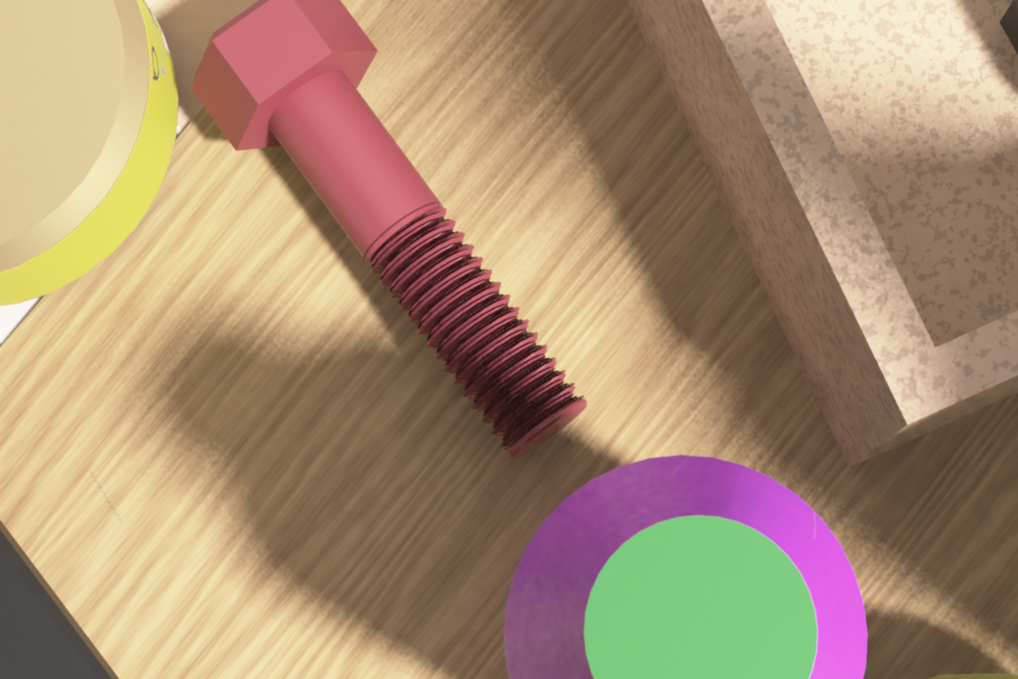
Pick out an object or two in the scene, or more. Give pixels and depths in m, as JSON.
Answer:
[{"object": "bolt", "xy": [380, 203], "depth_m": 0.382}]

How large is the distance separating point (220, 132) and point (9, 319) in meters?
0.060

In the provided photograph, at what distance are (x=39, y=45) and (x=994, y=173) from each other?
197 mm

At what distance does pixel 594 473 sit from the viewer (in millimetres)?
396

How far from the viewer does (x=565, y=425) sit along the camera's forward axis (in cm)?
38.9

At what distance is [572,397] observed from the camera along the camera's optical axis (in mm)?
380

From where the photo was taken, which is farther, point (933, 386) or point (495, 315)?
point (495, 315)

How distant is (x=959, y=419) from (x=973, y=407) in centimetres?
2.4

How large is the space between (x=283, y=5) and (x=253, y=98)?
2.0cm

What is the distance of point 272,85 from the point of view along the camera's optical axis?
0.380 m

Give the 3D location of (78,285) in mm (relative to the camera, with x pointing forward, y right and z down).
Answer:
(408, -92, -11)

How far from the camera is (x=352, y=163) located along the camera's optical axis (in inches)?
15.08

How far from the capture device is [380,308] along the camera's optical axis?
404 mm

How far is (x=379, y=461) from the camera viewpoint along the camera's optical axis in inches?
15.69

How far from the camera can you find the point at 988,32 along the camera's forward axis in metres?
0.405

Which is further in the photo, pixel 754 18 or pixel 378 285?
pixel 378 285

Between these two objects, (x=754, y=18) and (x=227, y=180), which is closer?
(x=754, y=18)

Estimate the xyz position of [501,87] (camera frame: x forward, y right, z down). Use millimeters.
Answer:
(411, -2, -54)
